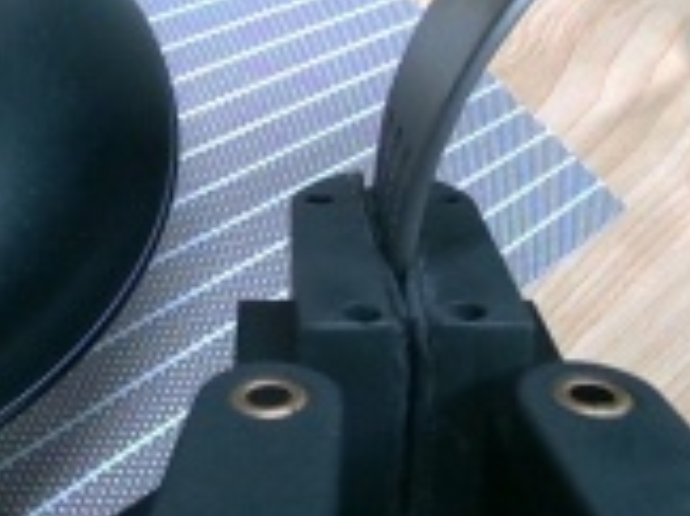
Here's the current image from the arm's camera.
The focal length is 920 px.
From this vantage point, how far off is the spot at pixel (x=175, y=82)? A rough figure will do. Tell me briefly.
About 28 centimeters from the camera.
depth of the spot at pixel (x=429, y=374)
A rough figure will do. Tell me briefly.
9 centimeters or so.
Guess how far the spot at pixel (x=184, y=99) is from the lens. A rough figure will do. Tell me briefly.
About 27 centimeters from the camera.
What's the distance from my viewpoint to the spot at pixel (x=213, y=475)? A rough figure will do. Answer in a sentence.
That's 6 centimeters.
Determine the distance from the spot at pixel (x=535, y=52) to the spot at pixel (x=226, y=315). A rough figure will do. Answer in a sentence.
It's about 18 centimeters.
